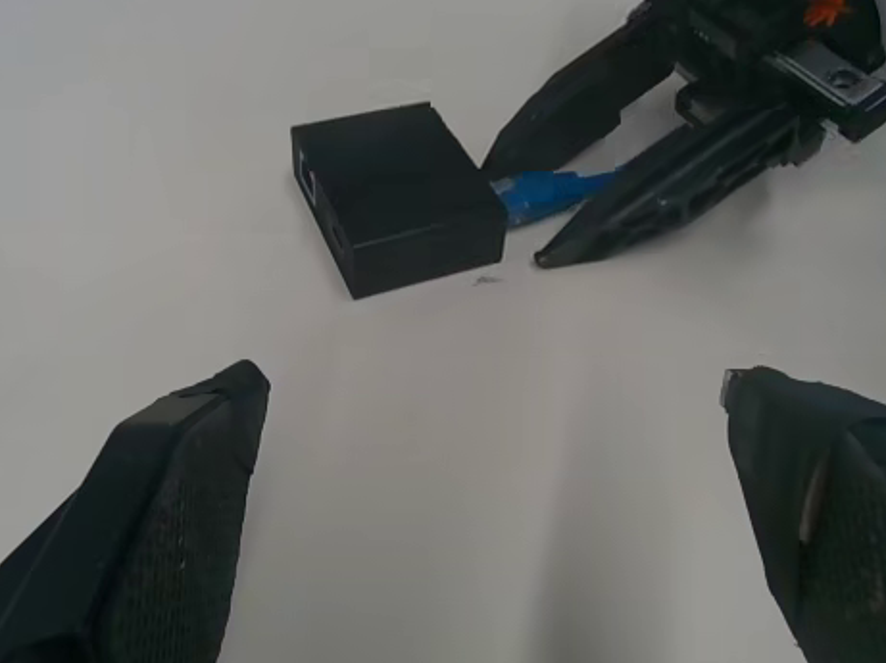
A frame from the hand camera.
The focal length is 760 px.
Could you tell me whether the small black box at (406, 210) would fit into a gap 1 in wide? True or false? false
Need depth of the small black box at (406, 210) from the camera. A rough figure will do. Looks like 19 cm.
